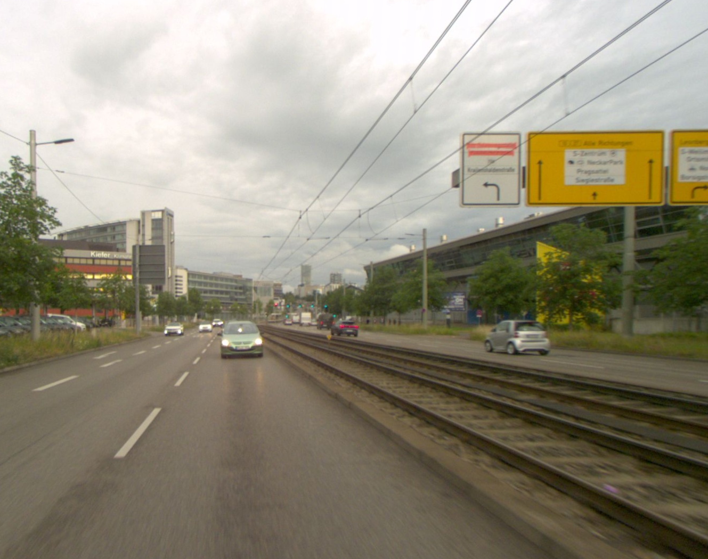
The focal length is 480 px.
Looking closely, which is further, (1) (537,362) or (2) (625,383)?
(1) (537,362)

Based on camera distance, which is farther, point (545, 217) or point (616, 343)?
point (545, 217)

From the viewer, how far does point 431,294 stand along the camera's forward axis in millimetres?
63267

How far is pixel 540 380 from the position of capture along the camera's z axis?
515 inches

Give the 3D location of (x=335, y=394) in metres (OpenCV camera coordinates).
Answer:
(-0.45, 2.30, 9.78)

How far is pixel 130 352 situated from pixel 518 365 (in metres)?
18.4

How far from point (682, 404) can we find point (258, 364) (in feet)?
36.8

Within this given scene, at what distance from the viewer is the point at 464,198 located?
65.2 feet

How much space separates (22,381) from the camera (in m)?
12.2

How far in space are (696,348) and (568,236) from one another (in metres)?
14.3

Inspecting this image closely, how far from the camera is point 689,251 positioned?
28292 millimetres

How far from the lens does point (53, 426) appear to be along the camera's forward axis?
6780 millimetres

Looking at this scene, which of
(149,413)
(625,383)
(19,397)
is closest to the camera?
(149,413)

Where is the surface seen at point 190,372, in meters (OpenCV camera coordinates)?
(-5.12, 2.90, 14.24)

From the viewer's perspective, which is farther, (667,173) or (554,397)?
(667,173)

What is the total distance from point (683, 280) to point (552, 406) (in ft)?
70.4

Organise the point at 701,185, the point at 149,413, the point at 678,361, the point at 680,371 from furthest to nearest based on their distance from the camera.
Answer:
1. the point at 678,361
2. the point at 701,185
3. the point at 680,371
4. the point at 149,413

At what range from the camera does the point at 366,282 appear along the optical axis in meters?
82.7

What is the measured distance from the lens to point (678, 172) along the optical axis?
2183cm

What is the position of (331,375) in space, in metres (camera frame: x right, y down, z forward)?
(-0.76, 2.71, 13.76)

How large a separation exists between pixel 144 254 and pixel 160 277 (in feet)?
8.84

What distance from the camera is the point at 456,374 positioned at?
13.8 metres

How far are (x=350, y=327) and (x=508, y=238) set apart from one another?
1868 inches
